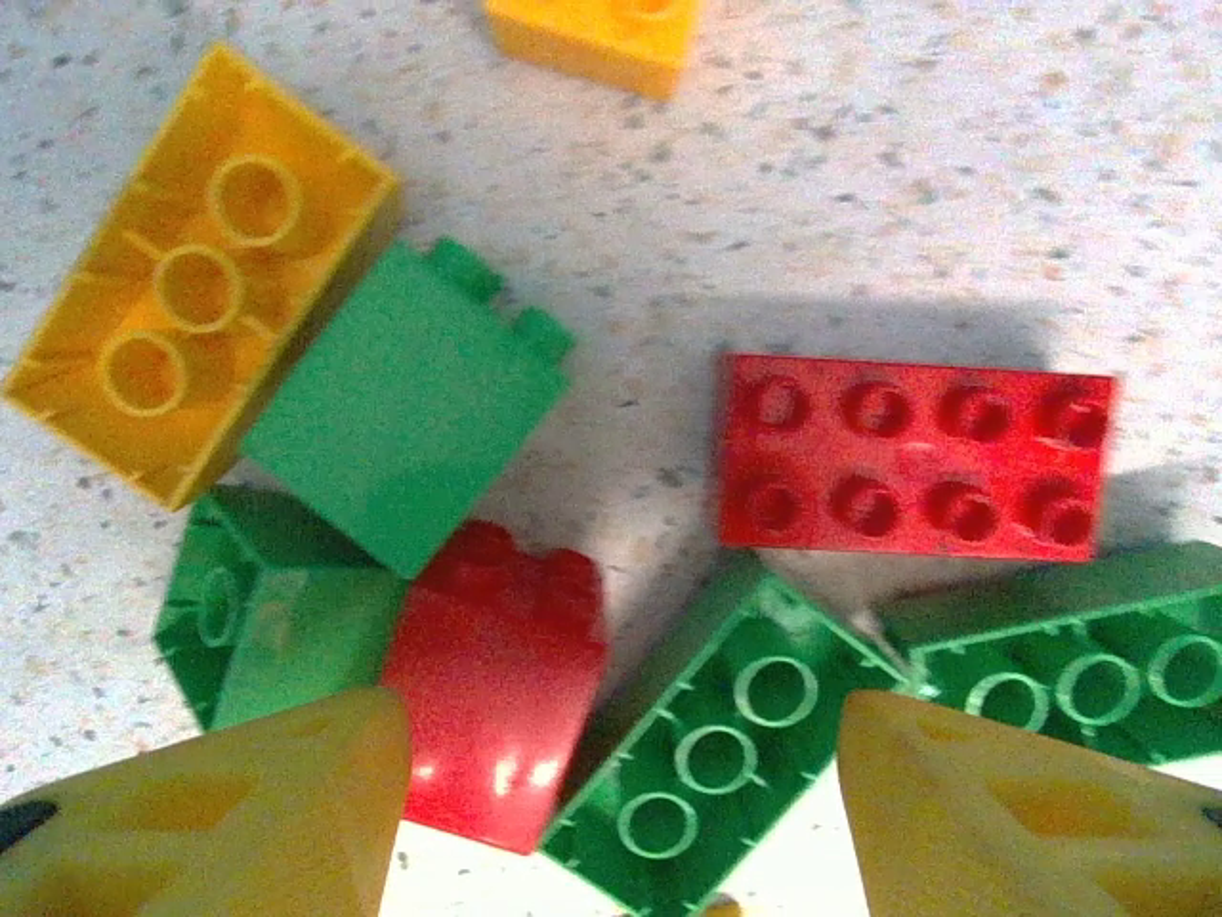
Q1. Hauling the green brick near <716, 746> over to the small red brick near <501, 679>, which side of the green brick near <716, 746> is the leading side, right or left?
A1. left

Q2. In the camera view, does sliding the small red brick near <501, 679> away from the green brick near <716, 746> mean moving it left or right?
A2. left

